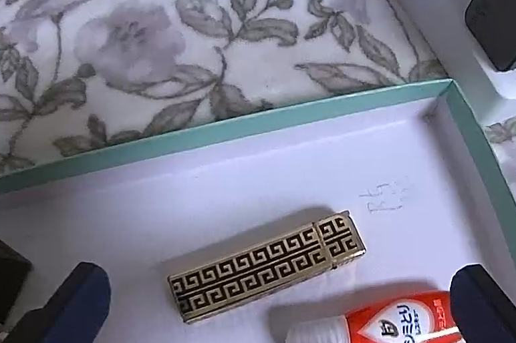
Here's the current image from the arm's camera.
In the picture, if the red-and-white bottle at (376, 330) slid a little to the left, would the sideways gap between the red-and-white bottle at (376, 330) and the gold-and-black patterned lighter widen?

no

If the red-and-white bottle at (376, 330) were turned to face the gold-and-black patterned lighter, would it be facing to the right or left in the photo?

left

Which of the gold-and-black patterned lighter or the red-and-white bottle at (376, 330) has the larger y coordinate if y increases downward in the image?

the red-and-white bottle

